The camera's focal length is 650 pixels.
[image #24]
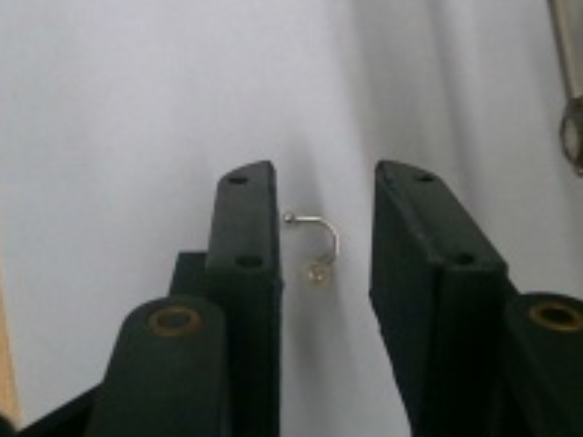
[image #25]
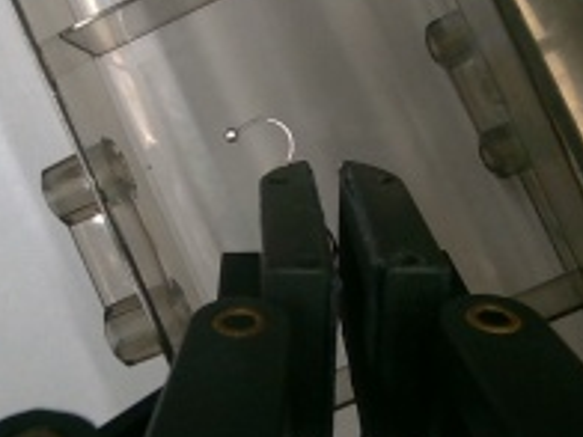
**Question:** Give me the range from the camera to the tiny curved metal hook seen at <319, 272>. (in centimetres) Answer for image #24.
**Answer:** 13.1 cm

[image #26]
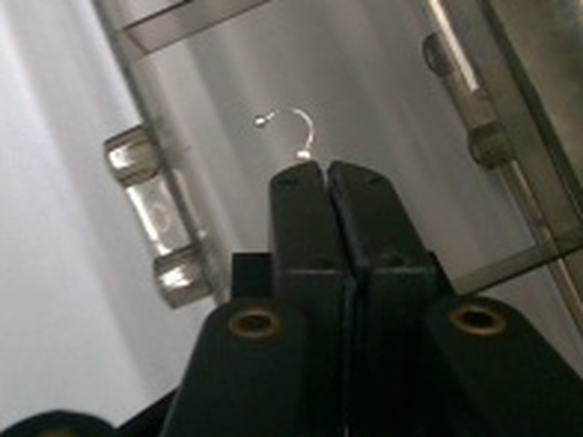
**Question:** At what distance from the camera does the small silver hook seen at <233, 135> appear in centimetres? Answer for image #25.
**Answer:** 14.9 cm

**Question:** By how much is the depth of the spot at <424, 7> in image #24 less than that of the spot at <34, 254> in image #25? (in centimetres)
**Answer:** 2.1 cm

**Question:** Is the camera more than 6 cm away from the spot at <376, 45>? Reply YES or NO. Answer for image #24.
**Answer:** YES

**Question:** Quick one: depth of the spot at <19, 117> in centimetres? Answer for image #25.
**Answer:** 14.8 cm

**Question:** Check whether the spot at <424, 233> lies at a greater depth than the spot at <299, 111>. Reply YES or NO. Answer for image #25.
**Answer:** NO

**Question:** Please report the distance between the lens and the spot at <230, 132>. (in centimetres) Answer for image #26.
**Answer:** 17.0 cm

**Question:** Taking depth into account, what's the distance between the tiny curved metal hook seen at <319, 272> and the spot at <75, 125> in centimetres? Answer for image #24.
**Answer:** 5.8 cm

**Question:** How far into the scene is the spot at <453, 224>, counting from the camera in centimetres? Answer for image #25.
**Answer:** 15.1 cm

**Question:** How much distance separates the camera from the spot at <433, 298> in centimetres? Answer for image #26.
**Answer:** 7.8 cm

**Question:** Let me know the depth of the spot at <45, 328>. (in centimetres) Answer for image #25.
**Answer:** 15.1 cm

